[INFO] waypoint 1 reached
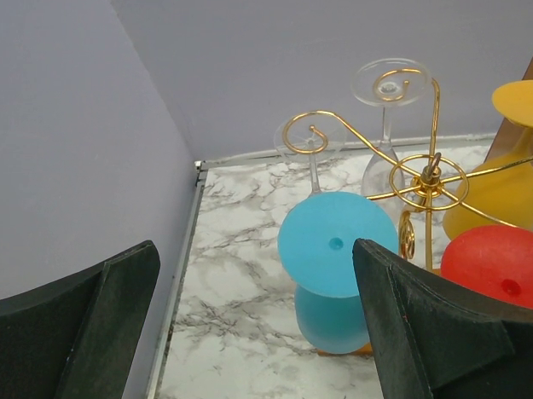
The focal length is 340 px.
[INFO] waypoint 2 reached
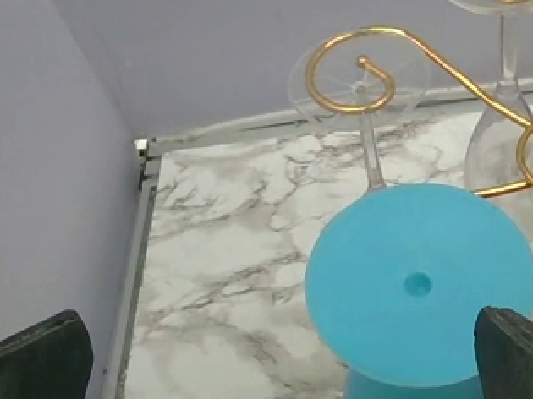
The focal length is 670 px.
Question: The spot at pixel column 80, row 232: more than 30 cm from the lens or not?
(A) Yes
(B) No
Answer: A

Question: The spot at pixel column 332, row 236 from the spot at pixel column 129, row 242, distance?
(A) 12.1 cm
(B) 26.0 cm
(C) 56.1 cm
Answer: C

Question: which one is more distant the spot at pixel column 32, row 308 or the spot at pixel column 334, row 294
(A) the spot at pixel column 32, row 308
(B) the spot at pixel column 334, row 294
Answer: A

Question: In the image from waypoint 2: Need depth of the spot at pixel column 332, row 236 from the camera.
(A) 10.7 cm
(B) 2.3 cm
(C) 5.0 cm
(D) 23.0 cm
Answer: D

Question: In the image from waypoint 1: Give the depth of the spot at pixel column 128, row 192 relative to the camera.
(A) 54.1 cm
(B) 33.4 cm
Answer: A

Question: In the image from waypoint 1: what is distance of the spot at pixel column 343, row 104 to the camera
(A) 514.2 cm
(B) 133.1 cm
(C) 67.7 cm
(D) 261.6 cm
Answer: C

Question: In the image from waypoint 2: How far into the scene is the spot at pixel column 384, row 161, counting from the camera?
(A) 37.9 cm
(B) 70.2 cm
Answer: B

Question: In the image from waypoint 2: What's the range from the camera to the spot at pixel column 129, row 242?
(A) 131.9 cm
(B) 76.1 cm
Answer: B

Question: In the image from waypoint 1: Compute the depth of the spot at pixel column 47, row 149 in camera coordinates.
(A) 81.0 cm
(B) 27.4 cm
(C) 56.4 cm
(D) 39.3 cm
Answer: D

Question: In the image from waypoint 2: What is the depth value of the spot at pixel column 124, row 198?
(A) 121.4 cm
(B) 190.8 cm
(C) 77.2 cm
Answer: C

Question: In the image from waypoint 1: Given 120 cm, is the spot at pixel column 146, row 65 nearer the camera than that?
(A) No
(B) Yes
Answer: B

